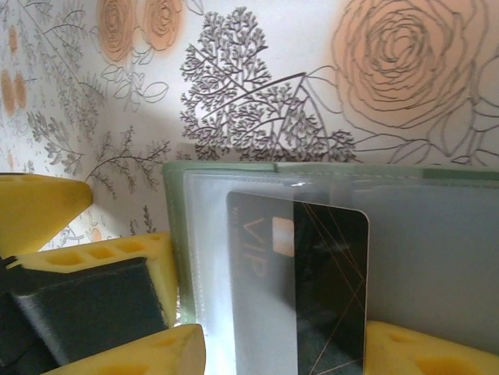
How far away is the flat grey-green matte card holder at pixel (175, 226) from the hand's fingertips, in centimeters? Roughly is fine. Answer in a sentence. -> From the fingertips, the distance to the flat grey-green matte card holder at pixel (175, 226) comes to 7 centimeters.
gap between jaw tips and the glossy black rectangular card at pixel (322, 278), in centimeters? Roughly is fine. Answer in a sentence. -> From the end effector fingertips to the glossy black rectangular card at pixel (322, 278) it is 2 centimeters.
